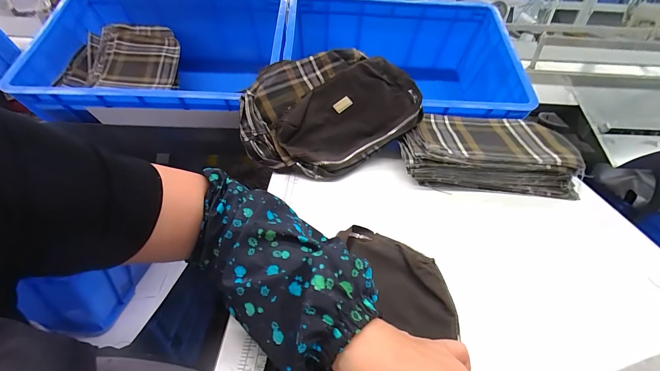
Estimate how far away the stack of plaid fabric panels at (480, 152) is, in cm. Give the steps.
Edge pixels: (399, 145), (584, 163)
Real size ≈ 33.3 cm
Size in the image = √((584 - 399)² + (163 - 145)²) = 186 px
Focal length ≈ 290 px
Distance from the camera = focal length × real size / size in the image = 290 × 33.3 / 186 = 51.9 cm
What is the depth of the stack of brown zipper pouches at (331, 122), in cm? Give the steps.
Edge pixels: (240, 114), (422, 114)
Real size ≈ 33.1 cm
Size in the image = 422 - 240 = 182 px
Distance from the camera = focal length × real size / size in the image = 290 × 33.1 / 182 = 52.7 cm
